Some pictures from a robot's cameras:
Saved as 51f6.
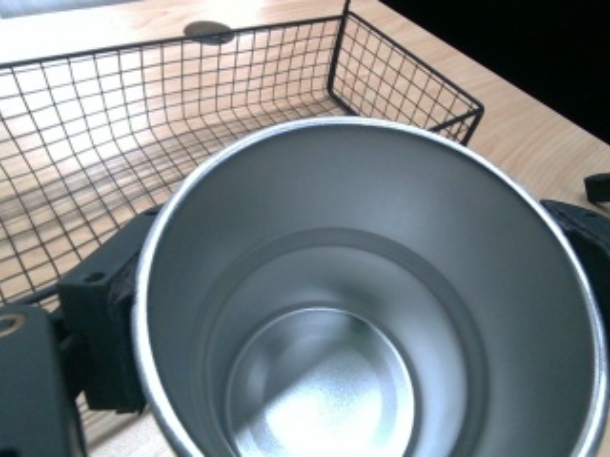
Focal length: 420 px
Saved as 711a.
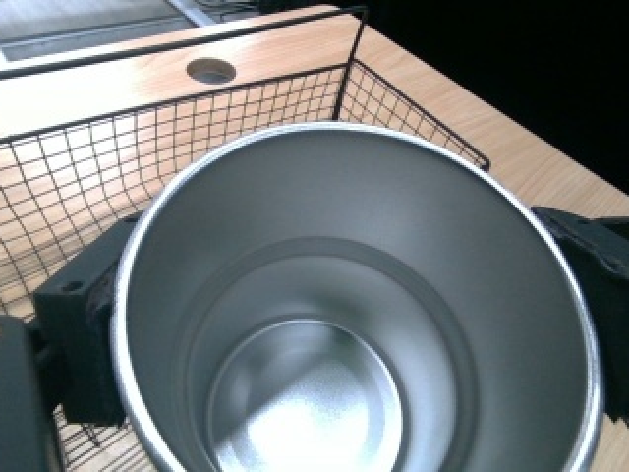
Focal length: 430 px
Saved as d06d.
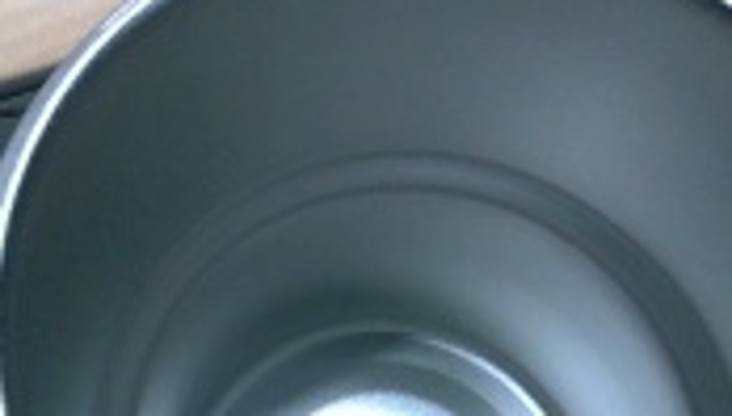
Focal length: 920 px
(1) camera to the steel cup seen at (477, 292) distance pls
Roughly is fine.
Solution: 4 inches
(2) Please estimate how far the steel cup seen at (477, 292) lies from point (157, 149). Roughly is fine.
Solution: 2 inches
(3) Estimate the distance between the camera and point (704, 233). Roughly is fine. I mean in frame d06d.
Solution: 4 inches
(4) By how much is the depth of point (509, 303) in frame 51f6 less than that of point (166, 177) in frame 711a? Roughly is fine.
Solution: 10 inches
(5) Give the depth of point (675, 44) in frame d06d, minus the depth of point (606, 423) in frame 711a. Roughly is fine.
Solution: -7 inches
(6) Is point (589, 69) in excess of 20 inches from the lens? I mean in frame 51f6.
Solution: yes
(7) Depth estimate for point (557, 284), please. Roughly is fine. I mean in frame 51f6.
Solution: 3 inches
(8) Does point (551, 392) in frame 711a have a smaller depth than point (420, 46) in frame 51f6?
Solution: yes
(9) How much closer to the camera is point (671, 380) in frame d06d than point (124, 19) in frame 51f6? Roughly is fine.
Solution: 13 inches
